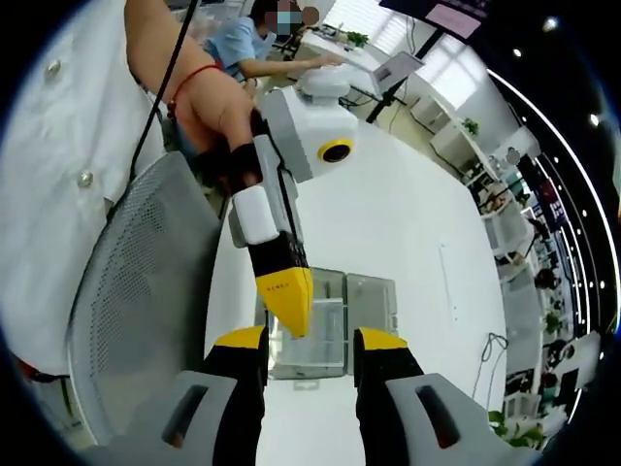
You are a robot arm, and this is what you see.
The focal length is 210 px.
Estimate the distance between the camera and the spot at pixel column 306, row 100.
roughly 12.1 cm

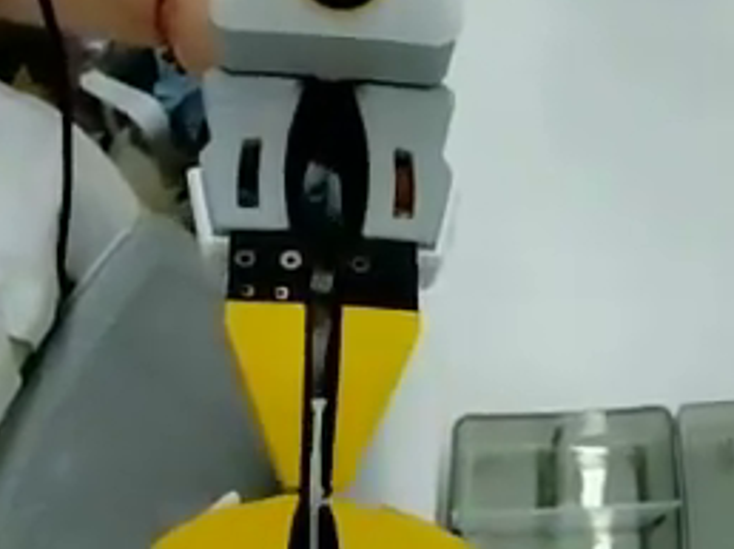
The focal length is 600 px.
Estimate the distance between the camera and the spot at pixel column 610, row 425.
roughly 29.2 cm

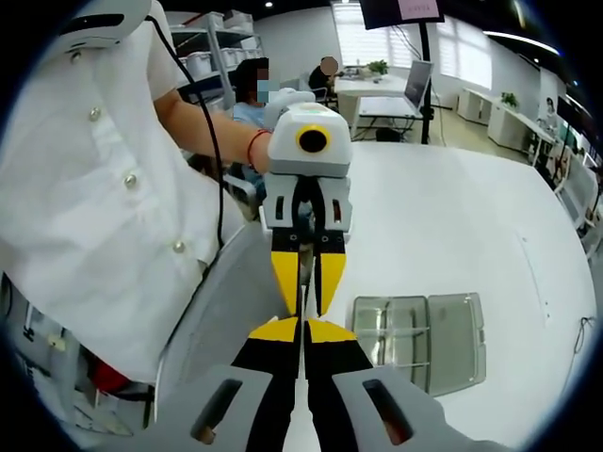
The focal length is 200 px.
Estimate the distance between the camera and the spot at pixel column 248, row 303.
roughly 27.6 cm

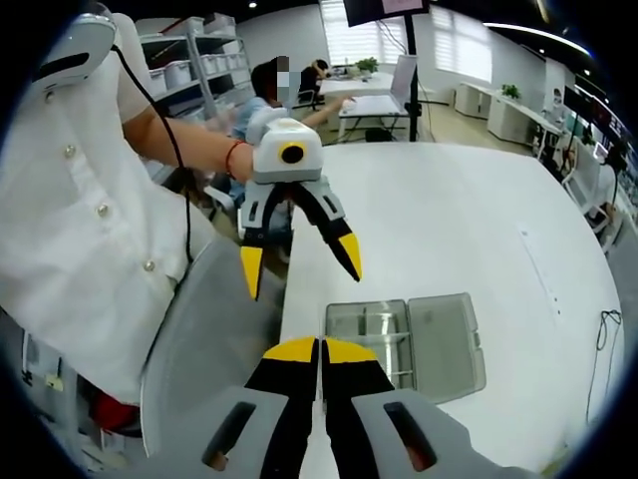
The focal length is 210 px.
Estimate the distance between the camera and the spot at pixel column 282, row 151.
roughly 18.8 cm

